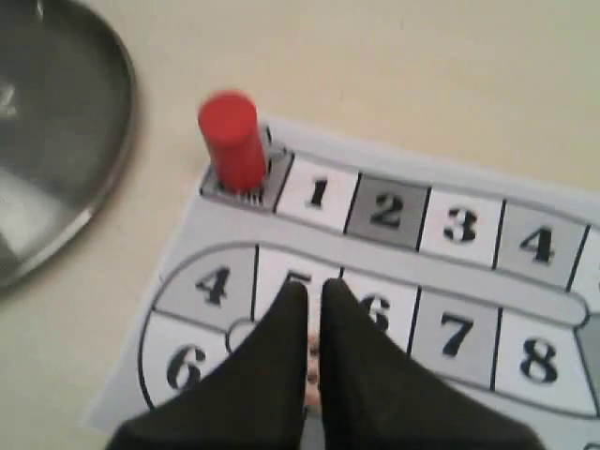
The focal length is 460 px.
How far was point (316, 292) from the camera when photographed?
274mm

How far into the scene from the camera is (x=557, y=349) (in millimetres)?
256

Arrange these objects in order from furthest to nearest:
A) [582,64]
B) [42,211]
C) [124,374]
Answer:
[582,64] > [42,211] > [124,374]

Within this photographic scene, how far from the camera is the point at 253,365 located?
75 mm

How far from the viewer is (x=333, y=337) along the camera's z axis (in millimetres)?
90

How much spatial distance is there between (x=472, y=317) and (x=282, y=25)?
0.849ft

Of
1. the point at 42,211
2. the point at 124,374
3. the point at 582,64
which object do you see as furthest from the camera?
the point at 582,64

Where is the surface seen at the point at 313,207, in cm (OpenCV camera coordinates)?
(1.0, 0.1, 29.9)

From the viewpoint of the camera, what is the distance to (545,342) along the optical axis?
0.845 feet

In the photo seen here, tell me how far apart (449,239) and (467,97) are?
11.4 cm

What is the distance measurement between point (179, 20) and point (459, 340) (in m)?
0.315

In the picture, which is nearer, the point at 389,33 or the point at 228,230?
the point at 228,230

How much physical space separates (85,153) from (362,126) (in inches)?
7.53

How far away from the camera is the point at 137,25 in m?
0.375

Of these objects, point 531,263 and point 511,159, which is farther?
point 511,159

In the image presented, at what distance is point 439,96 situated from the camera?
336 mm

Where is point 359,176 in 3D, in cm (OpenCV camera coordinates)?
(4.1, -2.0, 30.9)

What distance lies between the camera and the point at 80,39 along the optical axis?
358 mm

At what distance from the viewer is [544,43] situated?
0.356 meters

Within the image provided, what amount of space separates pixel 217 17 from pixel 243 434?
0.375 metres

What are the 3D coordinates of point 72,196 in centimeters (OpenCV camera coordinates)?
(-14.6, -0.7, 30.2)
